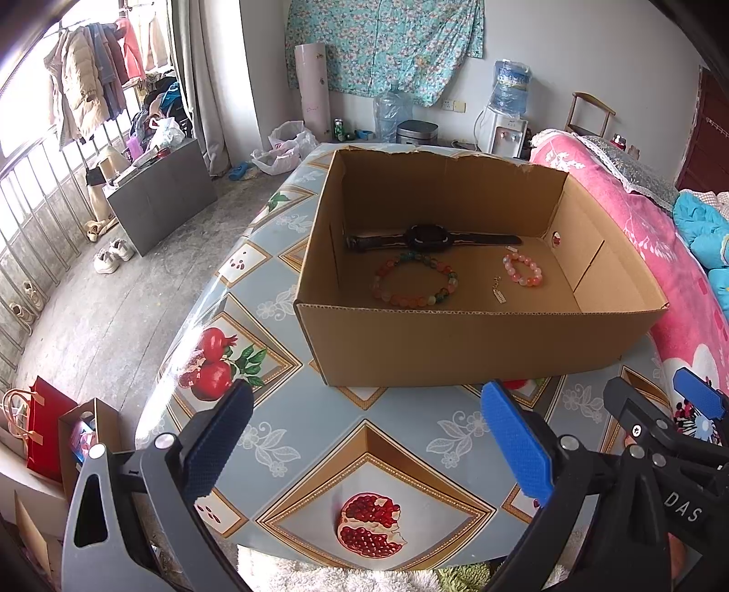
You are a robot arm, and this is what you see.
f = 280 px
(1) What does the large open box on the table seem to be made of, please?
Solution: Brown corrugated cardboard
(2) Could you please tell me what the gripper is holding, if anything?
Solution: The gripper is open and isn't holding anything.
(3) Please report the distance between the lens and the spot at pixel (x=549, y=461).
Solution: 0.056 meters.
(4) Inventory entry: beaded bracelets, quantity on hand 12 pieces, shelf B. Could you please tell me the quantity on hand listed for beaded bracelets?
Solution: 12 pieces
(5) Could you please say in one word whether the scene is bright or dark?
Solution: Bright
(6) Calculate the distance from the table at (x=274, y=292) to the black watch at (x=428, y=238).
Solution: 0.183 meters.
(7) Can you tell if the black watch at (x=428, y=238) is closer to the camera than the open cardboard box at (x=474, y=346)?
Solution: No.
